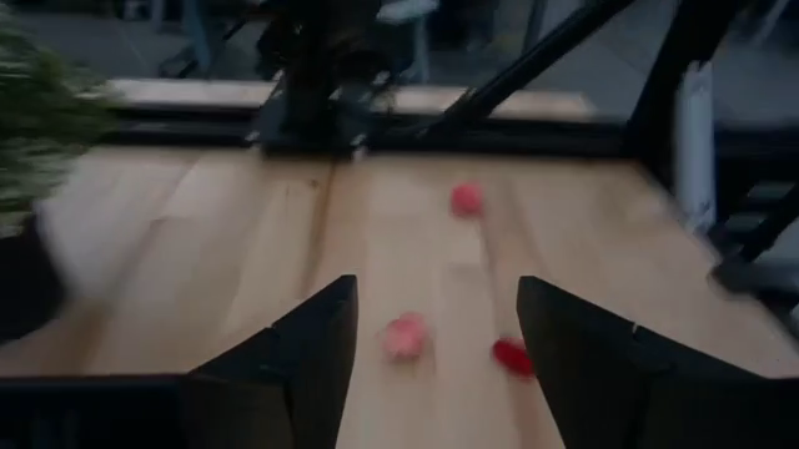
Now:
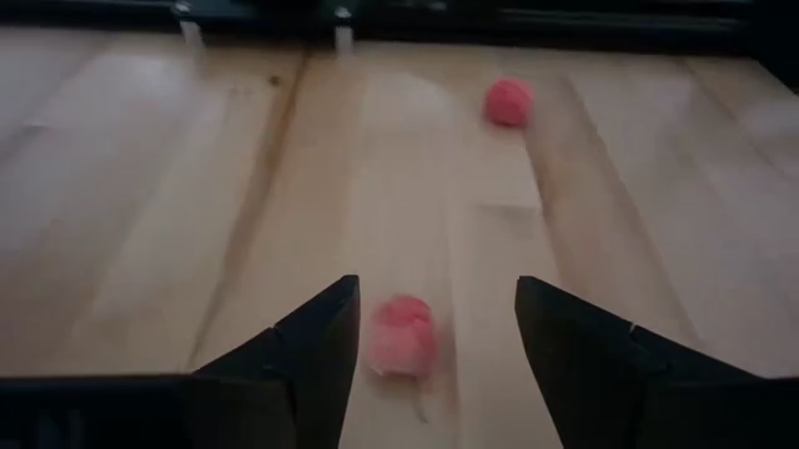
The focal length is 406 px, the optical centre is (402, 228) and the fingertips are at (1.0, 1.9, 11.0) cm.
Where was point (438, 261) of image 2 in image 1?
[426, 299]
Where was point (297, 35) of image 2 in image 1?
[326, 151]
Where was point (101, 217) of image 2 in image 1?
[216, 278]
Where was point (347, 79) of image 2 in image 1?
[362, 182]
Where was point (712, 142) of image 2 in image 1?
[602, 223]
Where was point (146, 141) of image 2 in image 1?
[236, 227]
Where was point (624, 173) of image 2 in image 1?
[543, 247]
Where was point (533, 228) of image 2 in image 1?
[482, 282]
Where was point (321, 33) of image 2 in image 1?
[342, 150]
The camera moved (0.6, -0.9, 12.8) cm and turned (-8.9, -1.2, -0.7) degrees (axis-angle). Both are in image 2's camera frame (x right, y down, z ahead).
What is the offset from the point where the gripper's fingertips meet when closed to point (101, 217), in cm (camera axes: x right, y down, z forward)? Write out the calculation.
Same point in image 1: (216, 278)
Lens distortion: small
Without the rotation = (216, 278) rotated by (8.9, 1.2, 0.7) degrees = (227, 212)
Shift in x = 227 - 101 = 126 px
Pixels from centre = 227 - 402 = -175 px
Depth = (focal length × move right - pixels from centre × move ahead) / shift = (406 × 0.6 - (-175) × 12.8) / 126 = (243.6 - (-2240)) / 126 = 2483.6 / 126 = 19.7 cm
Right of the camera ≈ -14.8 cm
Down from the camera ≈ -0.5 cm
Offset = (right, down, depth) - fingertips = (-14.8, -0.5, 19.7) - (1.0, 1.9, 11.0) = (-15.8, -2.4, 8.7) cm
Would the fingertips close on that exact spot? no
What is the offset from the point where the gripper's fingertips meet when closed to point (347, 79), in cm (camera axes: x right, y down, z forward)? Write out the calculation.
Same point in image 1: (362, 182)
Lens distortion: small
Without the rotation = (362, 182) rotated by (8.9, 1.2, 0.7) degrees = (370, 116)
Shift in y = 116 - 79 = 37 px
Pixels from centre = 116 - 228 = -112 px
Depth = (focal length × move down - pixels from centre × move ahead) / shift = (406 × (-0.9) - (-112) × 12.8) / 37 = (-365.4 - (-1433.6)) / 37 = 1068.2 / 37 = 28.9 cm
Right of the camera = (x - centre x) × depth / focal length = (347 - 402) × 28.9 / 406 = -3.9 cm
Down from the camera = (y - centre y) × depth / focal length = (79 - 228) × 28.9 / 406 = -10.6 cm
Offset = (right, down, depth) - fingertips = (-3.9, -10.6, 28.9) - (1.0, 1.9, 11.0) = (-4.9, -12.5, 17.9) cm
Would the fingertips close on that exact spot? no
